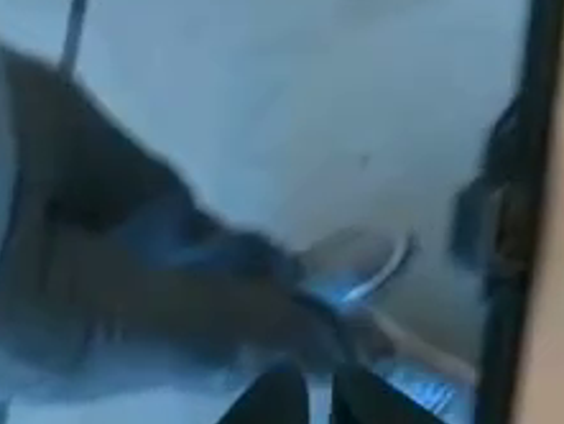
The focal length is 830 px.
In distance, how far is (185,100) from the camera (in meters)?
2.069

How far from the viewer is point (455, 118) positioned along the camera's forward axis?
1603 mm

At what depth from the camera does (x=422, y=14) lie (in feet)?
5.616

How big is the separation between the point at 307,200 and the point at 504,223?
1.285m

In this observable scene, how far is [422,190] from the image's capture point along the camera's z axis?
1.608 m

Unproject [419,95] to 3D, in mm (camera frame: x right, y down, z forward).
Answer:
(271, -228, 1667)

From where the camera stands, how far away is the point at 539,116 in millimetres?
520

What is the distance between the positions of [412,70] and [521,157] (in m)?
1.201

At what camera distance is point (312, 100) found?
5.986 feet

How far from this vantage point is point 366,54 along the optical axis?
1.770 m

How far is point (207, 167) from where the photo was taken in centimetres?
196.5

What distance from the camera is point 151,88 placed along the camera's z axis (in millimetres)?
2154

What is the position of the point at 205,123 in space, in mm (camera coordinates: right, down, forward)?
(-186, -210, 2006)

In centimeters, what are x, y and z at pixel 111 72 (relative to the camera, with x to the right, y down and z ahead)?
(-47.1, -38.0, 227.4)
